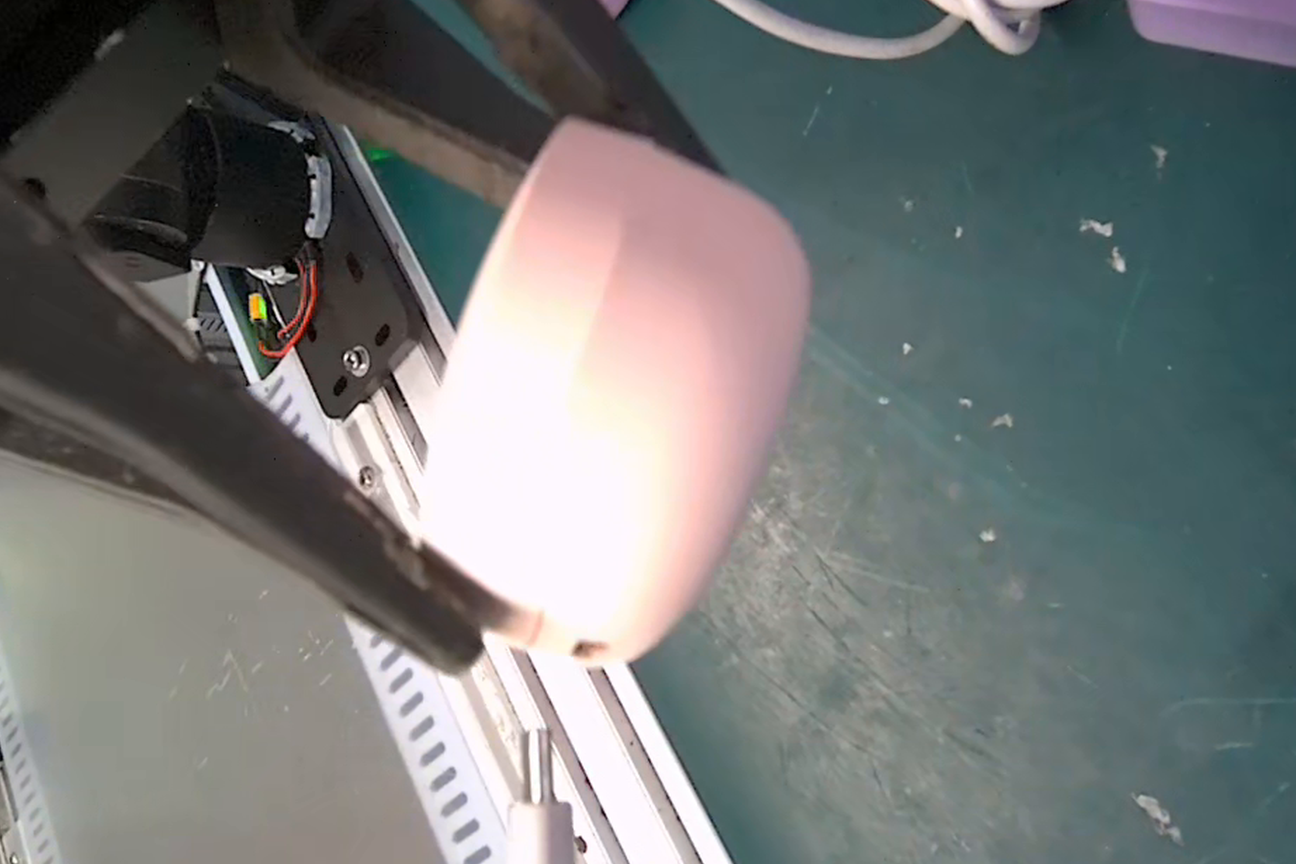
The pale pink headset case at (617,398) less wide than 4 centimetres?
Yep.
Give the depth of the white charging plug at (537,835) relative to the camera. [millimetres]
94 millimetres.
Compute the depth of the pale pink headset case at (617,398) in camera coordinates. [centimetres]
7.0 centimetres.
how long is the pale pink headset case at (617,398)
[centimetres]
4.0 centimetres.
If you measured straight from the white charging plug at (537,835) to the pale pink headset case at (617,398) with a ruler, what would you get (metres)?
0.046 metres.
